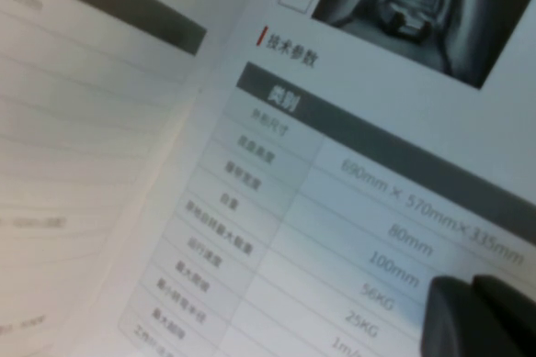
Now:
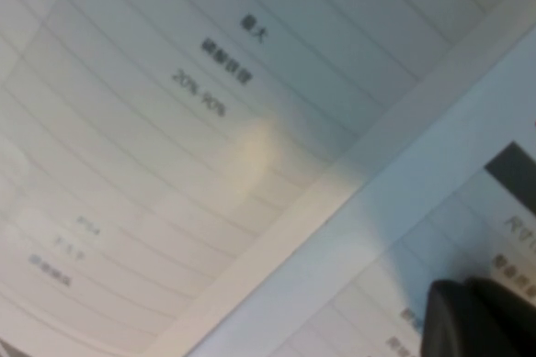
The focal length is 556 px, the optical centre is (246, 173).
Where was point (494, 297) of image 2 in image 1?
on the gripper
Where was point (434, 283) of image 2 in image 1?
on the gripper
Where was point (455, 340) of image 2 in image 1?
on the gripper
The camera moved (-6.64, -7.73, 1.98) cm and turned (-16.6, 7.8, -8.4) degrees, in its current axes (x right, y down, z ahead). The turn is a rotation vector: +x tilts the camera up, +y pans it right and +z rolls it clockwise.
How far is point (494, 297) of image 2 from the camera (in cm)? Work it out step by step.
Same point in image 1: it moves with the camera, so can't triangulate
Depth: about 10.5 cm
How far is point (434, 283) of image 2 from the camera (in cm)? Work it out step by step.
Same point in image 1: it moves with the camera, so can't triangulate
Depth: about 11.6 cm
